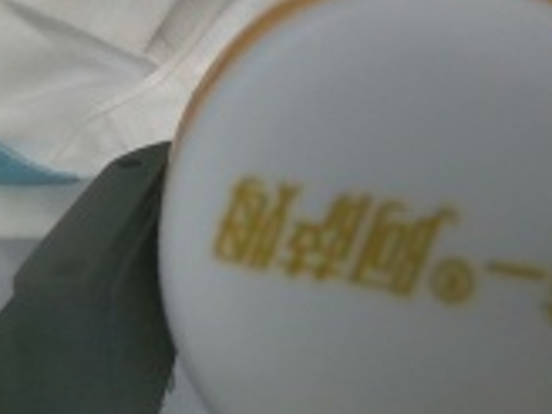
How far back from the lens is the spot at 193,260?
~7.2 cm

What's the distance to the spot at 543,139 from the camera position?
~6.5 cm

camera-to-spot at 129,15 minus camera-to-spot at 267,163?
~13.9 cm

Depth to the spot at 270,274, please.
~7.0 cm

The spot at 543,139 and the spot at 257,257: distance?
~2.9 cm

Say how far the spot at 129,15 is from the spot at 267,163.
~15.4 cm

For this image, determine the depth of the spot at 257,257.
~7.0 cm

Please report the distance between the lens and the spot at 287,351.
~7.0 cm

